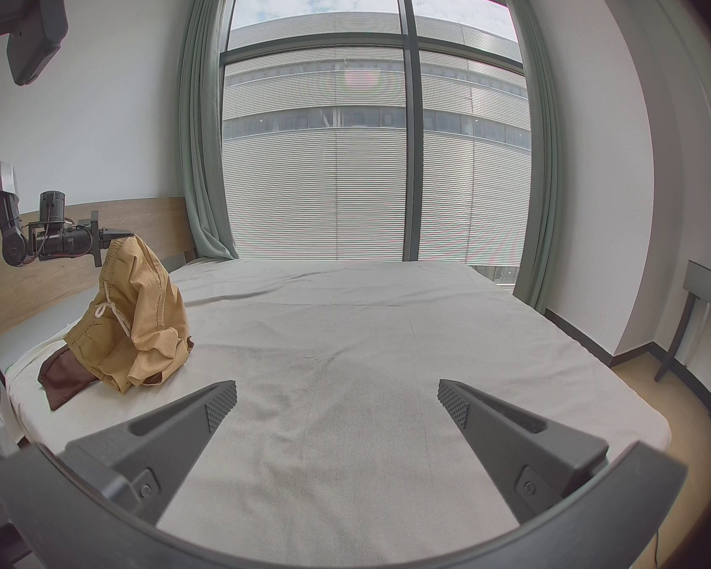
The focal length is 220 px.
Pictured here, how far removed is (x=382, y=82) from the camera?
45.99 inches

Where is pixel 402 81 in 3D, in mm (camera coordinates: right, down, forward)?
(369, -1434, 1170)

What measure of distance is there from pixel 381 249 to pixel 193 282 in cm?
120.9

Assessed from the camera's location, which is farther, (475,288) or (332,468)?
(475,288)

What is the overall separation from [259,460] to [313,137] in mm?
1616

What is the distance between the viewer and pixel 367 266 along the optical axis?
1293 mm

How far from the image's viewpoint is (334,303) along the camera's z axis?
2.697ft

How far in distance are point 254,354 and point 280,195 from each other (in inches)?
46.92

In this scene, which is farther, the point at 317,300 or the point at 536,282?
the point at 536,282

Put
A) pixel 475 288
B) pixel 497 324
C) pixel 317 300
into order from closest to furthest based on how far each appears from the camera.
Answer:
1. pixel 497 324
2. pixel 317 300
3. pixel 475 288

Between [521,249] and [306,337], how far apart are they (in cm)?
172.5

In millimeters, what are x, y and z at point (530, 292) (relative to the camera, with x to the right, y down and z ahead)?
(1339, 72, 1420)

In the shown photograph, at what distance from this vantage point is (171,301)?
0.413 metres

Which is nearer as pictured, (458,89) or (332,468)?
(332,468)

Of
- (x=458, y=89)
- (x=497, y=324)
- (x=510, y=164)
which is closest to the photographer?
(x=497, y=324)

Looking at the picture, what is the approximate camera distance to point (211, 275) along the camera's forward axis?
1064 mm

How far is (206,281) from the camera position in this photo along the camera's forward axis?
3.195 feet

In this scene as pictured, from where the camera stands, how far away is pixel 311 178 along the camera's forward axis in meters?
1.356

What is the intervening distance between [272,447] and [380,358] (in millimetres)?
316

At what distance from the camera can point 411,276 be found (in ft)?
3.755

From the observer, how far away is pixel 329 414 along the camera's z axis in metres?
0.371

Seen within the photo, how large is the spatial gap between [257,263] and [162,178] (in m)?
0.917

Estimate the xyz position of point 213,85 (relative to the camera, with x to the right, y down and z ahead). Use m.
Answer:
(-0.946, -1.357, 0.948)
